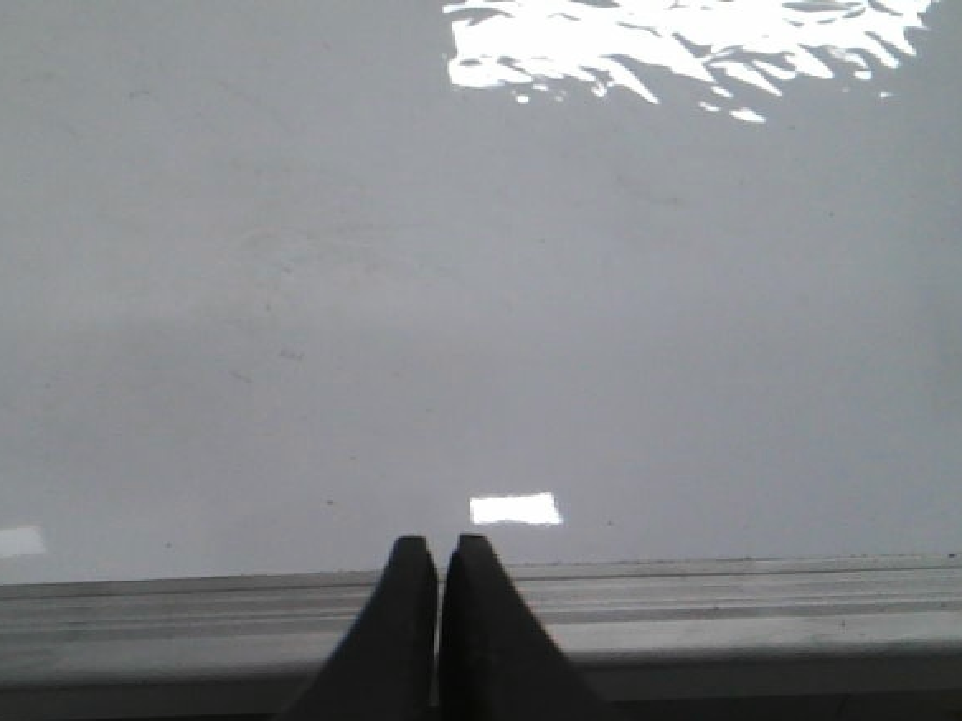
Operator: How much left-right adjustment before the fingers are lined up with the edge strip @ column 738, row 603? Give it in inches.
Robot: About 2.6 inches to the right, I think.
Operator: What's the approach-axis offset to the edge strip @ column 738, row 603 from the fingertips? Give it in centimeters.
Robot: About 4.8 centimeters.
